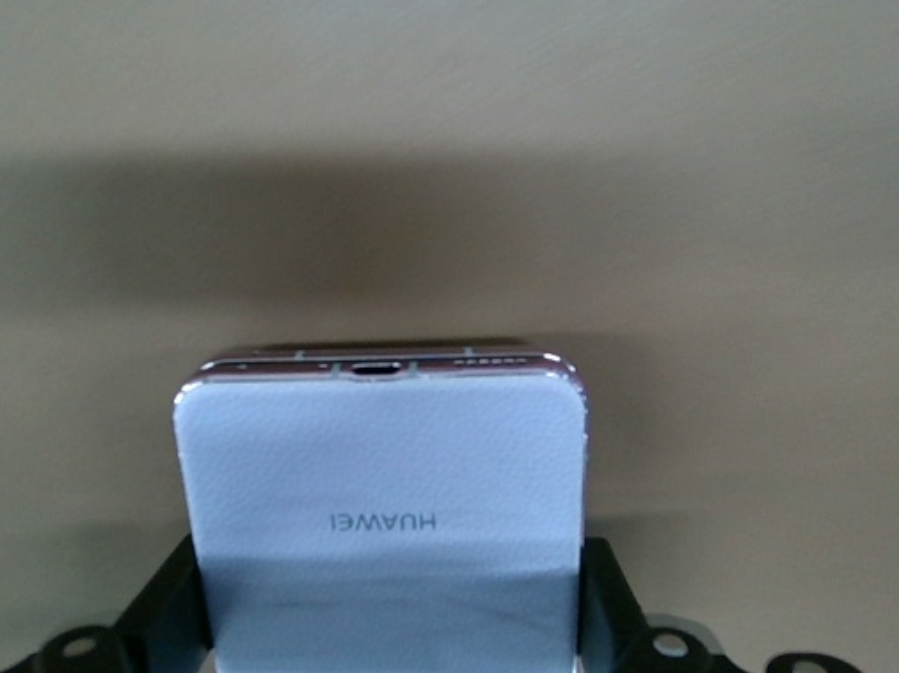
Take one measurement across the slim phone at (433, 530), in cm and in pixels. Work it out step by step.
True span ≈ 7.0 cm
Edges: (192, 530), (581, 530)
Span in the image = 581 - 192 = 389 px
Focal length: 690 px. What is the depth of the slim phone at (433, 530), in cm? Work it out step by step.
Depth = focal length × true span / span in the image = 690 × 7.0 / 389 = 12.4 cm
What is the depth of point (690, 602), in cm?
16.6
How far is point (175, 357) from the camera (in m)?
0.14
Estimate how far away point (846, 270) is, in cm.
14.4
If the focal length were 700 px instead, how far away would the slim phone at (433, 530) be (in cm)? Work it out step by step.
Depth = focal length × true span / span in the image = 700 × 7.0 / 389 = 12.6 cm
